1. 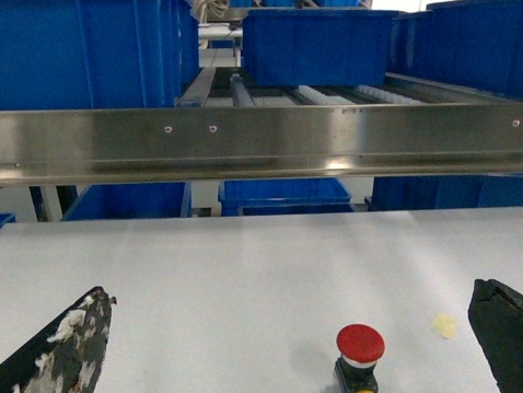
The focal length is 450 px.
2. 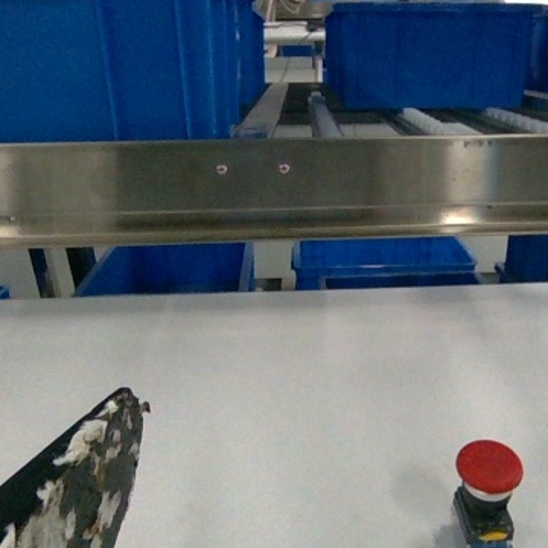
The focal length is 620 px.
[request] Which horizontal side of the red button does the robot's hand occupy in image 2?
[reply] Left.
